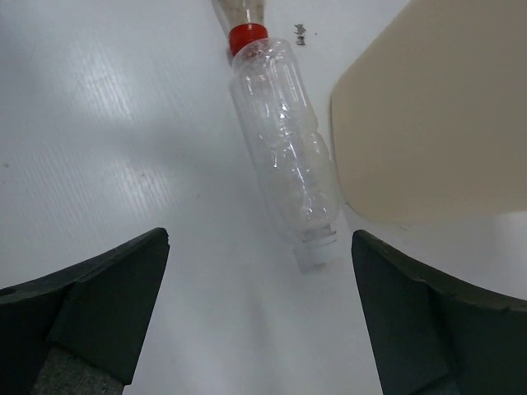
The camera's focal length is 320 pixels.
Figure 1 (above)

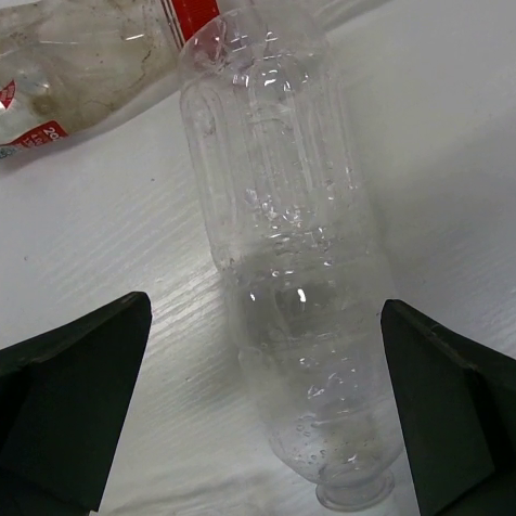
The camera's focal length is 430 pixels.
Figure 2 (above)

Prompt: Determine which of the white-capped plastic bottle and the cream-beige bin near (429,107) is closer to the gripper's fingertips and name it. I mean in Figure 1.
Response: cream-beige bin

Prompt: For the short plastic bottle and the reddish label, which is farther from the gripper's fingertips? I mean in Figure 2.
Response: reddish label

